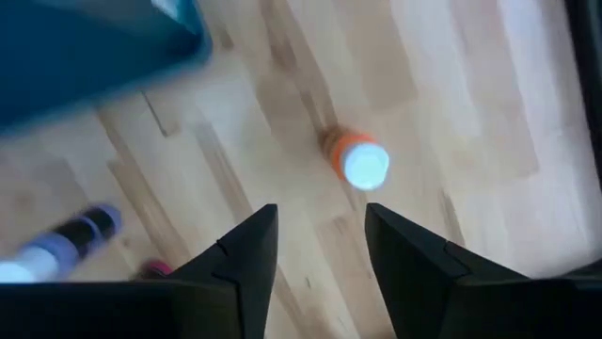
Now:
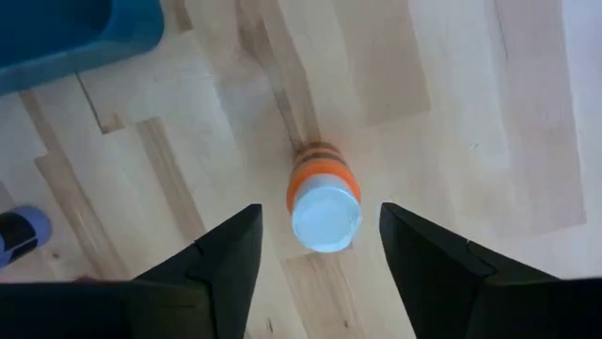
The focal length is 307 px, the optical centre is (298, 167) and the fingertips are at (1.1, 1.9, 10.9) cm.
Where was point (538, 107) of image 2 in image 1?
[495, 88]
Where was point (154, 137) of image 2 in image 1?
[207, 137]
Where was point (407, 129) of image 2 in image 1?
[402, 111]
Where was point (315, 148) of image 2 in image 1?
[336, 132]
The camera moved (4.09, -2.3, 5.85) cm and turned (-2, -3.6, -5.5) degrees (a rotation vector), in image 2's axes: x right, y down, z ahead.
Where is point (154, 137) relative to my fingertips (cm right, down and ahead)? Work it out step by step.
Match in image 1: (207, 137)
Lens distortion: small
With the camera's turn undone = (207, 137) rotated by (2, 3.6, 5.5) degrees = (231, 119)
Parallax in x = 231 - 154 = 77 px
Pixels from centre = 231 - 298 = -67 px
Depth = (focal length × move right - pixels from centre × move ahead) / parallax = (307 × 4.09 - (-67) × 5.85) / 77 = (1255.63 - (-391.95)) / 77 = 1647.58 / 77 = 21.4 cm
Right of the camera = (x - centre x) × depth / focal length = (154 - 298) × 21.4 / 307 = -10.0 cm
Down from the camera = (y - centre y) × depth / focal length = (137 - 167) × 21.4 / 307 = -2.1 cm
From the fingertips = (right, down, depth) - fingertips = (-10.0, -2.1, 21.4) - (1.1, 1.9, 10.9) = (-11.1, -4.0, 10.5) cm
Between the fingers? no
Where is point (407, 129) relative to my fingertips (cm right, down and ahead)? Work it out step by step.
Match in image 1: (402, 111)
Lens distortion: small
With the camera's turn undone = (402, 111) rotated by (2, 3.6, 5.5) degrees = (430, 110)
Parallax in x = 430 - 407 = 23 px
Pixels from centre = 430 - 298 = 132 px
Depth = (focal length × move right - pixels from centre × move ahead) / parallax = (307 × 4.09 - 132 × 5.85) / 23 = (1255.63 - 772.2) / 23 = 483.43 / 23 = 21.0 cm
Right of the camera = (x - centre x) × depth / focal length = (407 - 298) × 21.0 / 307 = 7.5 cm
Down from the camera = (y - centre y) × depth / focal length = (129 - 167) × 21.0 / 307 = -2.6 cm
From the fingertips = (right, down, depth) - fingertips = (7.5, -2.6, 21.0) - (1.1, 1.9, 10.9) = (6.4, -4.5, 10.1) cm
Between the fingers? no
